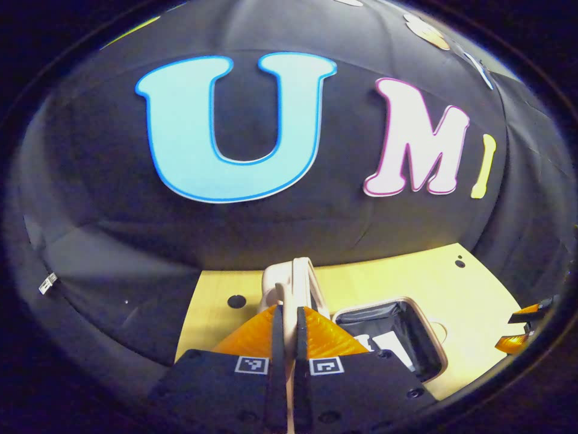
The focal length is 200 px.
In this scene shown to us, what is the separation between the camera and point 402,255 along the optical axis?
686 mm

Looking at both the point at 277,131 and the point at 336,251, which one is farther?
the point at 336,251

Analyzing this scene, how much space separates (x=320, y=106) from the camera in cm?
25.9

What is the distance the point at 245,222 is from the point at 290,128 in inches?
9.26

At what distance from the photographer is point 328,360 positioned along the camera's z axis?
0.06 m

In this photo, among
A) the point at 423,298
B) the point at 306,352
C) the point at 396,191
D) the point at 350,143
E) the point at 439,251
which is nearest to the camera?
the point at 306,352

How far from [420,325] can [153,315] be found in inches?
30.96

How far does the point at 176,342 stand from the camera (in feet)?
1.37

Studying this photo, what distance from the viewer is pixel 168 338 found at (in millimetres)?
415

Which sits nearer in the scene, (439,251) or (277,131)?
(277,131)

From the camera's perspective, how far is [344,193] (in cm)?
38.5

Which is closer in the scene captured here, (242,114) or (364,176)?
(242,114)

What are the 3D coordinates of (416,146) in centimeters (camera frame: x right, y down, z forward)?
(28.2, -17.9, 33.4)

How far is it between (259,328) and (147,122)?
1.164 ft

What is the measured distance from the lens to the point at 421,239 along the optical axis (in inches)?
22.39

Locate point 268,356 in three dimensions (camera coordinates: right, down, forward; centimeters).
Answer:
(-0.9, 6.8, 6.2)

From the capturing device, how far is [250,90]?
0.23 meters

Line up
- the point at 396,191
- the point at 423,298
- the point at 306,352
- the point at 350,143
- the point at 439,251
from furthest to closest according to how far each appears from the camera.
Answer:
the point at 439,251, the point at 423,298, the point at 396,191, the point at 350,143, the point at 306,352

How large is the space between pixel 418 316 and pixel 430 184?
16.18 inches

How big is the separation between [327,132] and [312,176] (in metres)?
0.10

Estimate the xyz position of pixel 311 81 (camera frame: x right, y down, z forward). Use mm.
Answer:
(34, -238, 228)

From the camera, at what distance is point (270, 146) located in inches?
11.34

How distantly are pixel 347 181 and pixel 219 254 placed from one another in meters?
0.37
